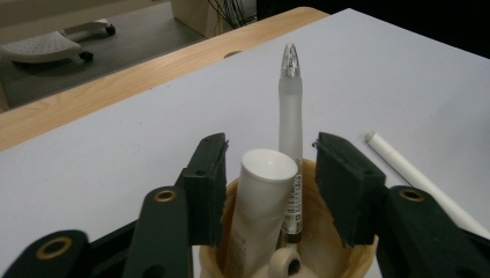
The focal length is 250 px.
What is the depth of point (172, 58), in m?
0.384
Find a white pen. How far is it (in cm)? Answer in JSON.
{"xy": [290, 81], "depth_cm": 11.8}
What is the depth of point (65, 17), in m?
1.055
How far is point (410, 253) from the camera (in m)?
0.053
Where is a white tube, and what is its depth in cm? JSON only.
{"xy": [269, 169], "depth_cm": 10.9}
